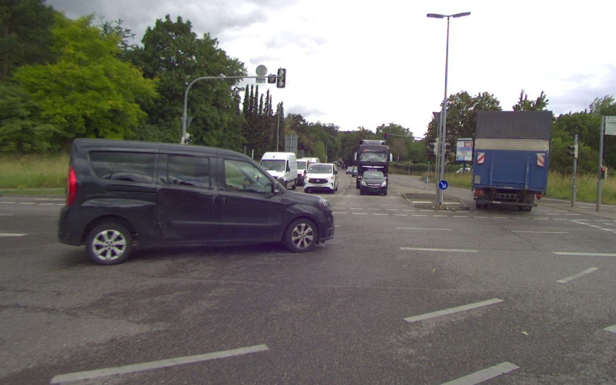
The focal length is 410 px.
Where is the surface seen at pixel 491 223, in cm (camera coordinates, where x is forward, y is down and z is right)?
(1187, 89, 542)

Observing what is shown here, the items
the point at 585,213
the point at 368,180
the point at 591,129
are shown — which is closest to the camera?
the point at 585,213

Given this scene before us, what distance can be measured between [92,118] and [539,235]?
33.4m

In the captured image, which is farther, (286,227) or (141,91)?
(141,91)

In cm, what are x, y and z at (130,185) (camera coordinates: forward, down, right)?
(620, -11, -266)

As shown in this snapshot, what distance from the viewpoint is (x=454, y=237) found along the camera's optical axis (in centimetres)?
935

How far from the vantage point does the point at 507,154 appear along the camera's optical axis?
14720 mm

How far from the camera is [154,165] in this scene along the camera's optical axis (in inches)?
256

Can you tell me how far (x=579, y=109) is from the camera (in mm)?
60407

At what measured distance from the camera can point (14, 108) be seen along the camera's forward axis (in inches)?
1184

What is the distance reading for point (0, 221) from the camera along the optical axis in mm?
10521

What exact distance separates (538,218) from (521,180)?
1690mm

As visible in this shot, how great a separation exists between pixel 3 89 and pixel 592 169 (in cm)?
4476

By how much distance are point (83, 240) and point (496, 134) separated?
13811 mm

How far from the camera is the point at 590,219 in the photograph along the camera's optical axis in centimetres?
1344

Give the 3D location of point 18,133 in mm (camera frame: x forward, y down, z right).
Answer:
(30486, -4184, -21199)

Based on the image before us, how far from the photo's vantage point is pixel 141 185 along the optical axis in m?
6.29

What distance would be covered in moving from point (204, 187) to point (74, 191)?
71.0 inches

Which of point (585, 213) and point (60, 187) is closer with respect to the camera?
point (60, 187)

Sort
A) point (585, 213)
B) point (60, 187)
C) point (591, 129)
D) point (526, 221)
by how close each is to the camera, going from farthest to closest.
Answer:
point (591, 129) > point (585, 213) > point (526, 221) > point (60, 187)

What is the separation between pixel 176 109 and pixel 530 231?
4152 centimetres

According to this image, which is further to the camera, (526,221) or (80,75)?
(80,75)

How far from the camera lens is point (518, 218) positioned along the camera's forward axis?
43.3ft
